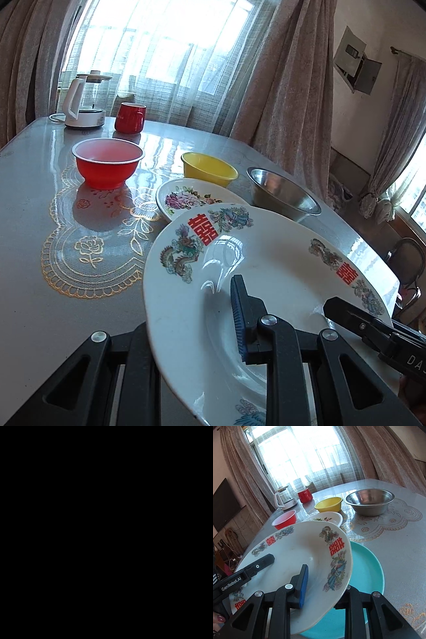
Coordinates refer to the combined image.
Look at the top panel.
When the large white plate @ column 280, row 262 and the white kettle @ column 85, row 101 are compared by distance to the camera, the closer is the large white plate.
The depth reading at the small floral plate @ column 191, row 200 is 313 millimetres.
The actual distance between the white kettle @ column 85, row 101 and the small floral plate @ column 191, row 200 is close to 894 millimetres.
